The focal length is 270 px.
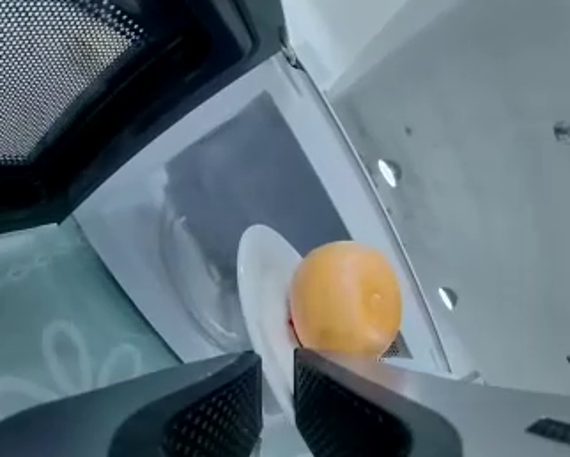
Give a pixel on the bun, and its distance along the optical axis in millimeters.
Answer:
(347, 294), 133 millimeters

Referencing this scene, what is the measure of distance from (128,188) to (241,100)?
11.9cm

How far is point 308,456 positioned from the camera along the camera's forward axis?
0.24 m

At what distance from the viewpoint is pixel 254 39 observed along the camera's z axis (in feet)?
0.40

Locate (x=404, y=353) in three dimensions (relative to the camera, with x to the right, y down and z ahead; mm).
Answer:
(119, 123, 240)

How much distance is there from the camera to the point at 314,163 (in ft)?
0.60

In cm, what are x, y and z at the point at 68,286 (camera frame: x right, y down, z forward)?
(-18.4, 5.0, 18.6)

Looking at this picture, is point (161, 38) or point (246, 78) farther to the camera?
point (246, 78)

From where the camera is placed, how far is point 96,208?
0.665 ft

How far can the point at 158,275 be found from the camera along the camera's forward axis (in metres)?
0.23

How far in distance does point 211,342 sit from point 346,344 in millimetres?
174

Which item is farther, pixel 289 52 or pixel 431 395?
pixel 289 52

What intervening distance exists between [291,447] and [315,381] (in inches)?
10.14

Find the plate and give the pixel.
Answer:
(266, 294)

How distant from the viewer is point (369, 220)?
19.4 cm

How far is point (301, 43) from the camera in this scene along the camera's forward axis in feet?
13.63

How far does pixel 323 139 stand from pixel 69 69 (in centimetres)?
15.7

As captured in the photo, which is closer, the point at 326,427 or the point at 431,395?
the point at 431,395

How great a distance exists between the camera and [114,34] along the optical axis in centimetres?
9.6
